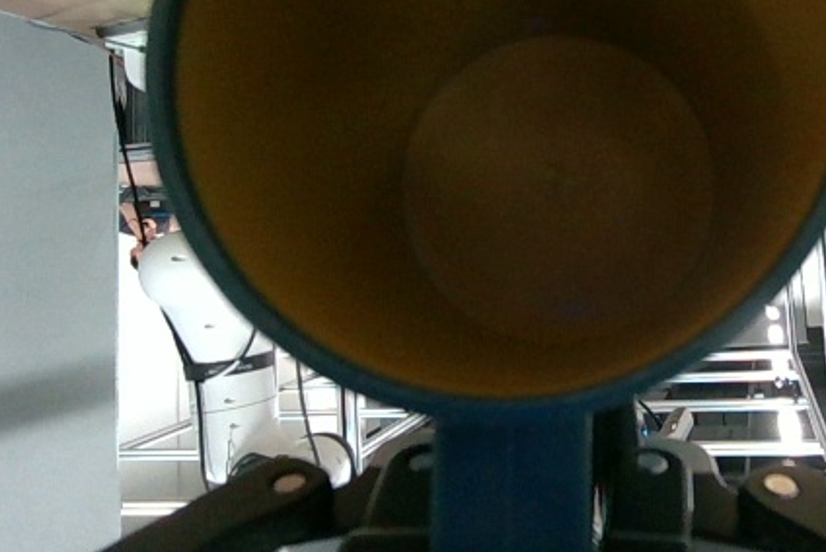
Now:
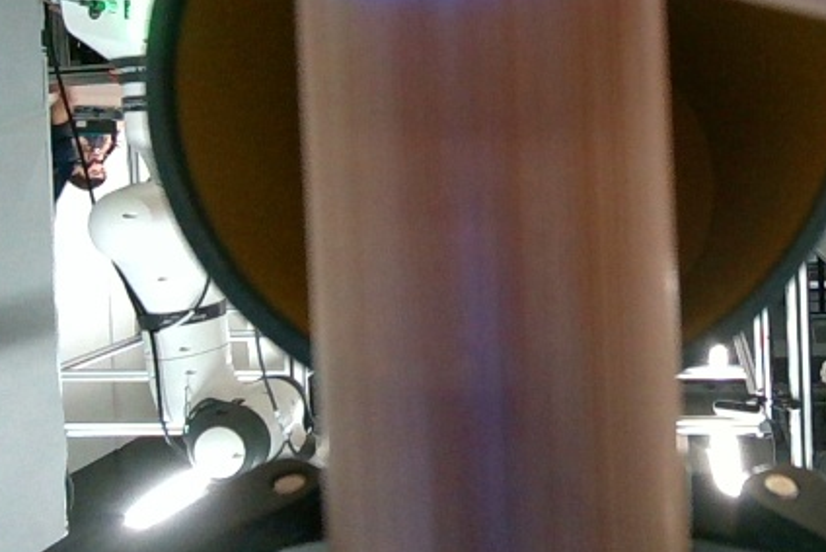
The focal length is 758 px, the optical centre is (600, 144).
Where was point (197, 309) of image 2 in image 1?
[243, 358]
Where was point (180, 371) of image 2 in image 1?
[223, 424]
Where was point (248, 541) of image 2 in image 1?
on the gripper
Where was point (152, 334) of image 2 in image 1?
[198, 385]
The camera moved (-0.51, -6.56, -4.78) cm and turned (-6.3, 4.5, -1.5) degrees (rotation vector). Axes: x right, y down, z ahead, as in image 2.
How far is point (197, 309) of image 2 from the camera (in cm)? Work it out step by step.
Same point in image 1: (243, 358)
Lens distortion: small
With the camera's turn undone = (243, 358) rotated by (6.3, -4.5, 1.5) degrees = (173, 267)
Disparity in y = 267 - 309 = -42 px
Pixels from centre = 267 - 144 = 123 px
Depth = (focal length · move down - pixels from centre · move ahead) / disparity = (758 · (-6.56) - 123 · (-4.78)) / (-42) = (-4972.48 - (-587.94)) / (-42) = -4384.54 / (-42) = 104.4 cm
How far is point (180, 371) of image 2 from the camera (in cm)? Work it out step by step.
Same point in image 1: (223, 424)
Lens distortion: small
With the camera's turn undone = (223, 424) rotated by (6.3, -4.5, 1.5) degrees = (154, 332)
Disparity in y = 332 - 371 = -39 px
Pixels from centre = 332 - 144 = 188 px
Depth = (focal length · move down - pixels from centre · move ahead) / disparity = (758 · (-6.56) - 188 · (-4.78)) / (-39) = (-4972.48 - (-898.64)) / (-39) = -4073.84 / (-39) = 104.5 cm
